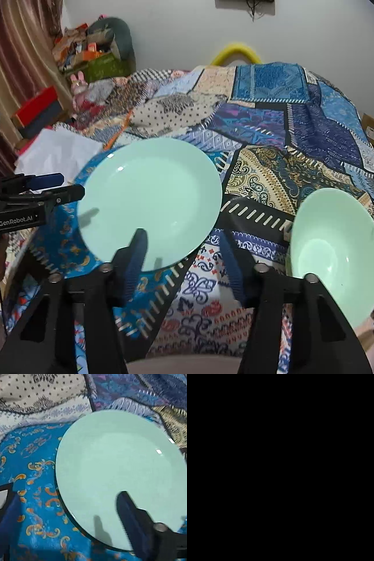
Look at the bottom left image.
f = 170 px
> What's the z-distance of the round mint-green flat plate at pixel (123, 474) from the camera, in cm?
19.9 centimeters.
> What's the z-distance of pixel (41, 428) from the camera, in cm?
21.2 centimeters.
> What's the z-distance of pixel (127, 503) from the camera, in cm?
10.2 centimeters.
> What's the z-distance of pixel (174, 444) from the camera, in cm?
22.8 centimeters.
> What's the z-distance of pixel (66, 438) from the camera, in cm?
18.3 centimeters.
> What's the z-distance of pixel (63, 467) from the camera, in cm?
16.7 centimeters.
